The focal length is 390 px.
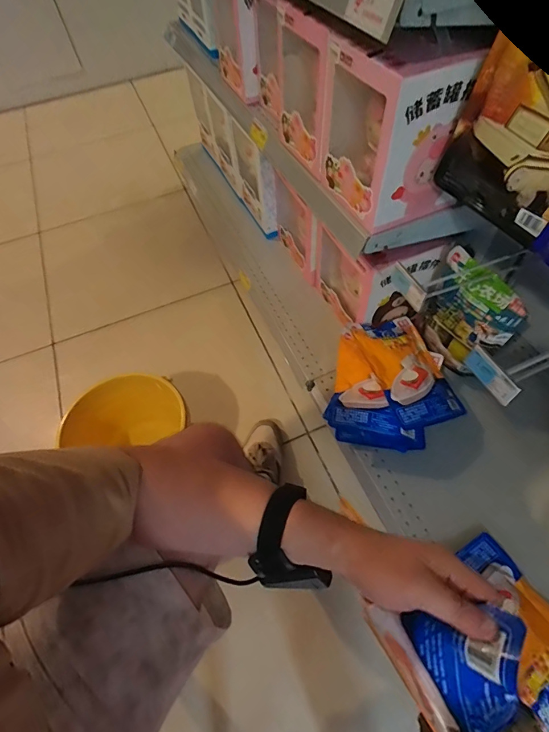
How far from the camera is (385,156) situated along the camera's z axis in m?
0.536

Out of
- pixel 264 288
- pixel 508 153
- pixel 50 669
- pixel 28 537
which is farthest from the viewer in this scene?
pixel 264 288

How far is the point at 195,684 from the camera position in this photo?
0.748 m

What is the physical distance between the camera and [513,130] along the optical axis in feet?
1.484

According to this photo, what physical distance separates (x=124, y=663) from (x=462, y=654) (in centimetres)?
32.0

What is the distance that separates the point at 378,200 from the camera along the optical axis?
59.1 centimetres

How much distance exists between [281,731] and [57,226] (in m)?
1.586

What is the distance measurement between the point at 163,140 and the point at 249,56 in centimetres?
127.3

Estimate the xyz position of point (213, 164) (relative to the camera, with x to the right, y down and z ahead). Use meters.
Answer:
(-0.219, -0.721, 1.391)

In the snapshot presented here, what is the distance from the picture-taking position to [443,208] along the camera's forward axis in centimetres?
65.8

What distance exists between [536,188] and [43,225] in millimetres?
1451

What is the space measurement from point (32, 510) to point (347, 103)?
673mm

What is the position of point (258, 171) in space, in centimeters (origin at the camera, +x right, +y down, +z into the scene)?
(-4.4, -53.2, 105.8)

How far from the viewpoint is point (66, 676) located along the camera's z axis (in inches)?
14.65

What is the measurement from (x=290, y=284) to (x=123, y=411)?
21.89 inches

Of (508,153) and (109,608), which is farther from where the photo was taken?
(508,153)

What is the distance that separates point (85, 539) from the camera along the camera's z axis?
280 millimetres

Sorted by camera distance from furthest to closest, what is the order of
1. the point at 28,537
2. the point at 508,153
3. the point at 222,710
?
the point at 222,710, the point at 508,153, the point at 28,537

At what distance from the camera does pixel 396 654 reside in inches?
13.52

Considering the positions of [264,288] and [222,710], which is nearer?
[222,710]

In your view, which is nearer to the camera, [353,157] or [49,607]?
[49,607]

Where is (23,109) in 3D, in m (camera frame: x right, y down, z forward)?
(-1.120, -1.148, 1.733)

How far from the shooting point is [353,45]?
1.700ft
